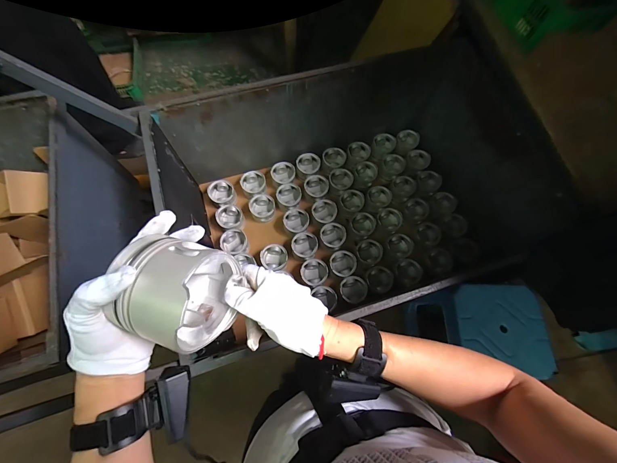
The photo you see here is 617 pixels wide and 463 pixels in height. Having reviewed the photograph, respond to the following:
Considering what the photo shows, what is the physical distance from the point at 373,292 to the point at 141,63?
1.81m

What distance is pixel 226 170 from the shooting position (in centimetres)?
116.9

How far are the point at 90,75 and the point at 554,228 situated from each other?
1.93 m

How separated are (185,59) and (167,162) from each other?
1227mm

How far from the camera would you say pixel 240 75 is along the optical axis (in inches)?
65.82

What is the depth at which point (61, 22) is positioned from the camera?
1081mm

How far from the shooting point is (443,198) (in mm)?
1164

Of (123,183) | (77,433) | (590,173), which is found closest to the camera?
(77,433)

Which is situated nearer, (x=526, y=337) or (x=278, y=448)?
(x=278, y=448)

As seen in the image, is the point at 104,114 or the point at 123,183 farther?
the point at 123,183

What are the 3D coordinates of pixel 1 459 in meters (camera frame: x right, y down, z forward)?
(-1.176, 0.871, 1.048)

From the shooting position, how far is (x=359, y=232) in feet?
3.62

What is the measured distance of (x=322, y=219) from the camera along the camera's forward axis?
1.12 meters

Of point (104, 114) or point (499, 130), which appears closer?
point (104, 114)

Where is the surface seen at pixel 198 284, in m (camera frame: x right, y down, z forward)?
(-0.133, 0.064, 0.334)

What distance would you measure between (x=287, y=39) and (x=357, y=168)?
0.79 m

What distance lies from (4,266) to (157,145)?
0.48 metres

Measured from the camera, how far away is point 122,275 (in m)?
0.23

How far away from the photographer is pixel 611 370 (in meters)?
0.98

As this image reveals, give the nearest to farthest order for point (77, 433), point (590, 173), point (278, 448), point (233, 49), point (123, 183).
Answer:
point (77, 433)
point (278, 448)
point (590, 173)
point (123, 183)
point (233, 49)

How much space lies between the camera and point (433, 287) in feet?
2.14

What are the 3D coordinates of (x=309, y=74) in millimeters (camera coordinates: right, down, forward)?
(3, -490, 856)

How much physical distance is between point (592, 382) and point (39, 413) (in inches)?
62.98
